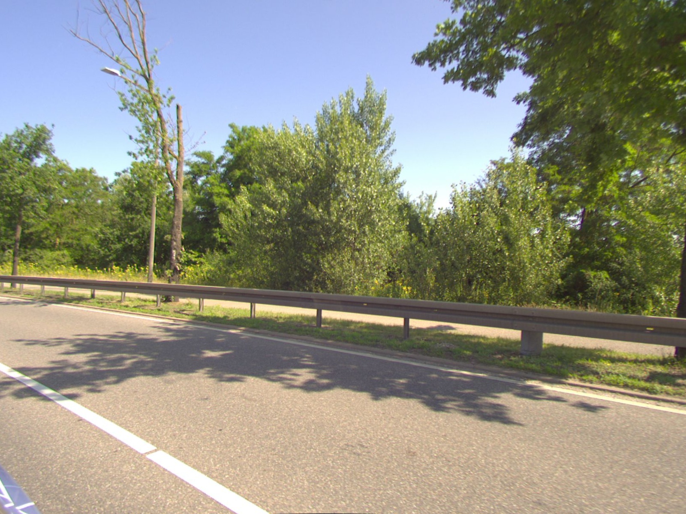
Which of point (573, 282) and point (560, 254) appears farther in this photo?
point (573, 282)

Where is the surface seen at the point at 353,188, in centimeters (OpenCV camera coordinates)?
(33, -224, 1430)

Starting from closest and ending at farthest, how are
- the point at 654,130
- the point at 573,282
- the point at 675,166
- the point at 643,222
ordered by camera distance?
the point at 654,130 → the point at 675,166 → the point at 643,222 → the point at 573,282

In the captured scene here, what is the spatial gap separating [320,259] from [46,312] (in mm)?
8426

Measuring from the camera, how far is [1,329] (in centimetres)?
901

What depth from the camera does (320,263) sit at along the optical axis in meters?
15.0

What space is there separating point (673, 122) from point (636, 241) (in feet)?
31.7

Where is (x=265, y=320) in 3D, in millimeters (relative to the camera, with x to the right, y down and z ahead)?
(-1715, 1359, 9415)

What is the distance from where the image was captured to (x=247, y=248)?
794 inches

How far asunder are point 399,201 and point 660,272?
7.98m

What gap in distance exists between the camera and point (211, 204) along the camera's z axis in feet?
94.9

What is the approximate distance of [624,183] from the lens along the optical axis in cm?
1540

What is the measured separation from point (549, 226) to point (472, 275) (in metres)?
2.59

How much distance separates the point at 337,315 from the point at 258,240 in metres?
7.09

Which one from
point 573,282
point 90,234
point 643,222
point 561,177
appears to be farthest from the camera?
point 90,234

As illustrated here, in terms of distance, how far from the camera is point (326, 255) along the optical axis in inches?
611

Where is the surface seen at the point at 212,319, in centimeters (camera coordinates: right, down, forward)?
(-290, 136, 941)

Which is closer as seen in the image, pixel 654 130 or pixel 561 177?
pixel 654 130

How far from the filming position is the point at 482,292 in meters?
13.6

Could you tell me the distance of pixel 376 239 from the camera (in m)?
15.1

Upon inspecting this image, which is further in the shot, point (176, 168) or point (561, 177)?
point (561, 177)

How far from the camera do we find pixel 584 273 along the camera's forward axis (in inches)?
564

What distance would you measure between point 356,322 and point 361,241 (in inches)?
321
